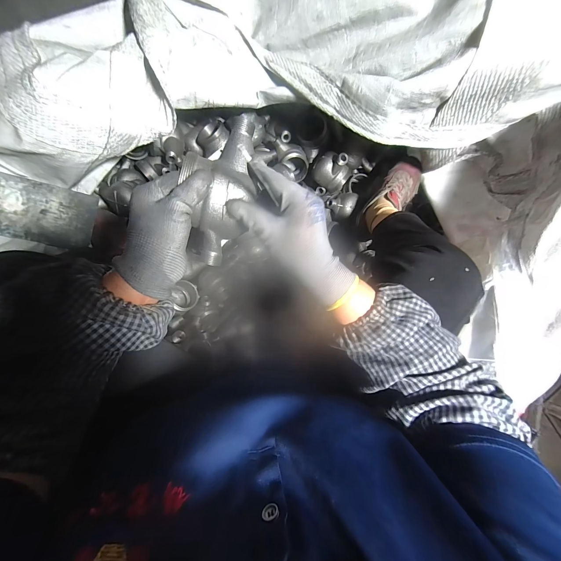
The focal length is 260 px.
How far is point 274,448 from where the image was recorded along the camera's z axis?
0.21m

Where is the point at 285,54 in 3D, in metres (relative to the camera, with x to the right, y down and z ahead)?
(0.010, -0.445, 0.514)

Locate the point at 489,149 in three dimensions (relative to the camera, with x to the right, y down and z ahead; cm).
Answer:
(46.8, -29.4, 58.4)

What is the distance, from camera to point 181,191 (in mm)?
234

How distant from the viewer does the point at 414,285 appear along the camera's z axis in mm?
309

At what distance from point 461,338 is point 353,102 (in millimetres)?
452

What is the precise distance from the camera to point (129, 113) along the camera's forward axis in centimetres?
43.1

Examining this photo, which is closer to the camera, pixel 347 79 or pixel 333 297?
pixel 333 297

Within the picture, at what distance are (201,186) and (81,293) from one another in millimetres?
132

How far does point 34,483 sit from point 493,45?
2.127 feet

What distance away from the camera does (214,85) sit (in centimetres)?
50.1

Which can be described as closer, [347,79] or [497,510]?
[497,510]

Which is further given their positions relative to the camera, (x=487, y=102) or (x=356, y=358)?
(x=487, y=102)

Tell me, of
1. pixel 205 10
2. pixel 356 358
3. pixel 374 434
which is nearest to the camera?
pixel 374 434

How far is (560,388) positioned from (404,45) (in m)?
1.35

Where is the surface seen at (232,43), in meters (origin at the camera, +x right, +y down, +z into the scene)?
(-0.093, -0.460, 0.506)

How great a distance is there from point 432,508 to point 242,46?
0.72 metres

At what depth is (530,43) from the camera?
0.33m

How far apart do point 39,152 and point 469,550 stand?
0.68 m

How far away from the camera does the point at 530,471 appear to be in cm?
18.8

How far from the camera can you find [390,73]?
42.0 centimetres

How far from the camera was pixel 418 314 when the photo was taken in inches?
10.13

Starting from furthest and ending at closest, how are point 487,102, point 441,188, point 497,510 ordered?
point 441,188
point 487,102
point 497,510
